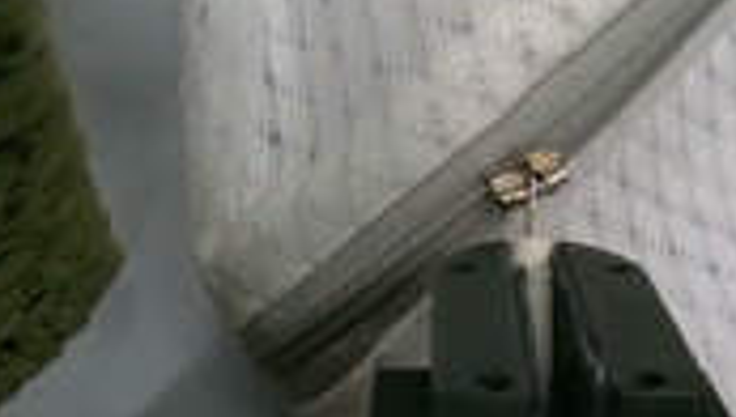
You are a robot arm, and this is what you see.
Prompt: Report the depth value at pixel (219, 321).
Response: About 5.2 in.

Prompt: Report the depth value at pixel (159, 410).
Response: About 5.0 in.

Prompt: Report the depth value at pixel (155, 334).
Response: About 5.1 in.

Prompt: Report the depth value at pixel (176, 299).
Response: About 5.2 in.

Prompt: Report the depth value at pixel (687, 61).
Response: About 5.6 in.

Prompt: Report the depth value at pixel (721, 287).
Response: About 5.4 in.

